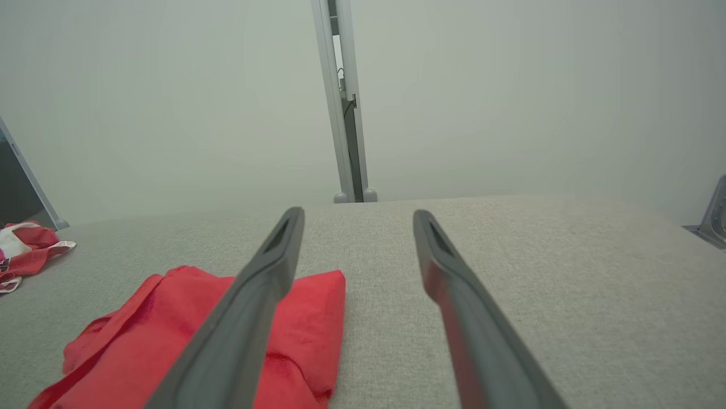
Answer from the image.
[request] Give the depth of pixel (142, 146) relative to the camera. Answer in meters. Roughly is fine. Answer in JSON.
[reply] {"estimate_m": 0.79}
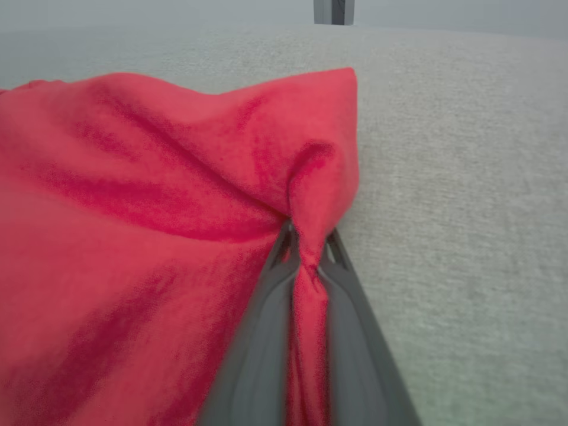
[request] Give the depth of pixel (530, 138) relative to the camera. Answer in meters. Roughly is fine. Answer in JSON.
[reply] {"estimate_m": 0.14}
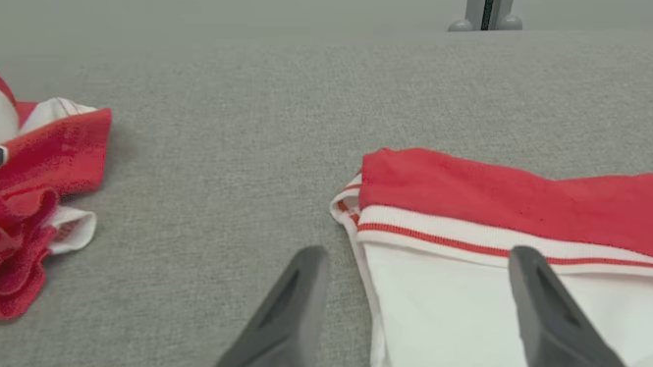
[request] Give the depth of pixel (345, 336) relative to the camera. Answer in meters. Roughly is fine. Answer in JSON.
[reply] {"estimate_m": 0.17}
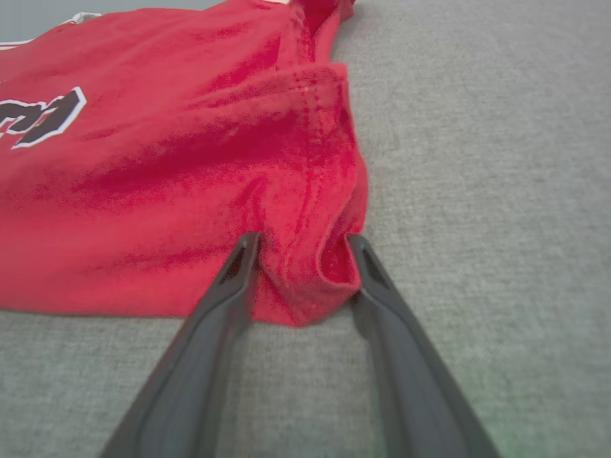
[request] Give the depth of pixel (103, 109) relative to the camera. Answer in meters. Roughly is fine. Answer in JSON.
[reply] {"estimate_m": 0.16}
